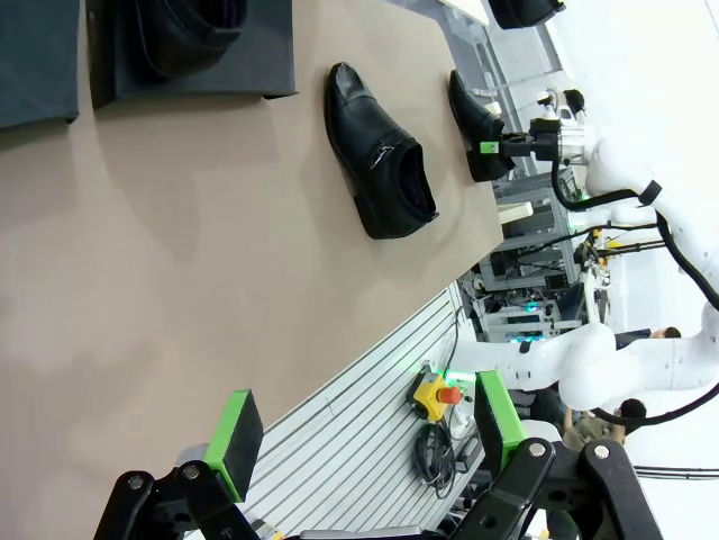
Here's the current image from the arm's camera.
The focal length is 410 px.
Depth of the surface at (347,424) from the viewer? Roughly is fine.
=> Approx. 712 mm.
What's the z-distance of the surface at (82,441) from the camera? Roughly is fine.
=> Approx. 276 mm.
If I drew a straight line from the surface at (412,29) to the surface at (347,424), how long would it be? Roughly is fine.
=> Approx. 828 mm.
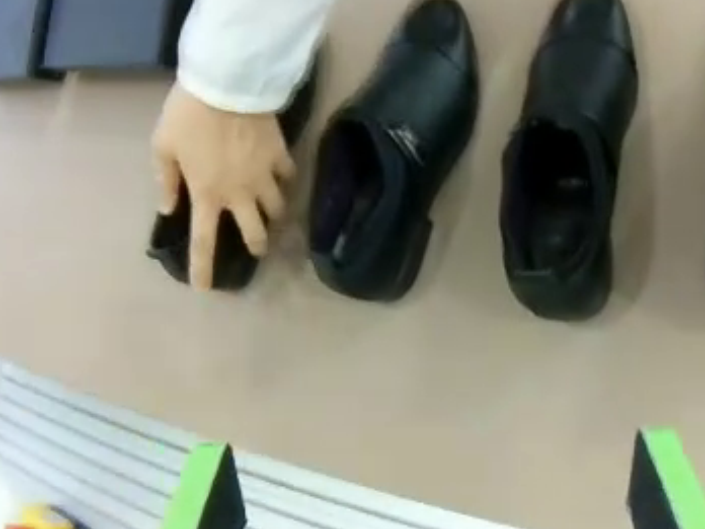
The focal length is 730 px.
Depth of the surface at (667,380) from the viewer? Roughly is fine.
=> Approx. 470 mm.
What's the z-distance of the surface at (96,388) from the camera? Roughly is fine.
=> Approx. 742 mm.
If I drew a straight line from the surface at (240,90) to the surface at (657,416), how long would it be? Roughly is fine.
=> Approx. 390 mm.
